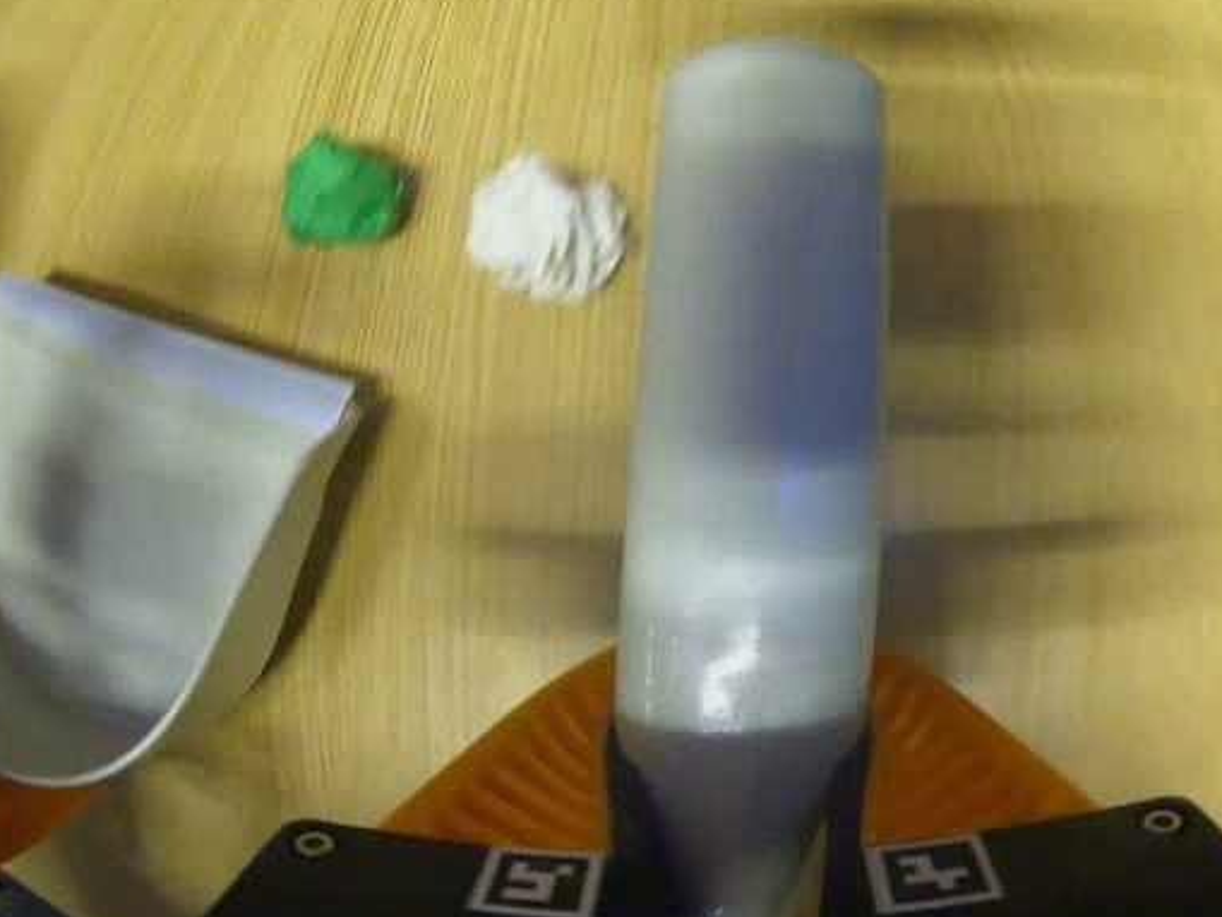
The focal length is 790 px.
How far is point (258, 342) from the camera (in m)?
0.196
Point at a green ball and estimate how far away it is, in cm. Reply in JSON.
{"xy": [344, 188], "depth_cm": 18.7}
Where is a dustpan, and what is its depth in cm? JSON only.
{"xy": [92, 526], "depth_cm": 19.4}
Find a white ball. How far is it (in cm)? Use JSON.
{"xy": [548, 226], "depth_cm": 17.3}
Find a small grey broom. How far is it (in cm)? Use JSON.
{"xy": [757, 358], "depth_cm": 9.6}
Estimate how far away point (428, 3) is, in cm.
21.1
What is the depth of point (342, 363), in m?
0.190
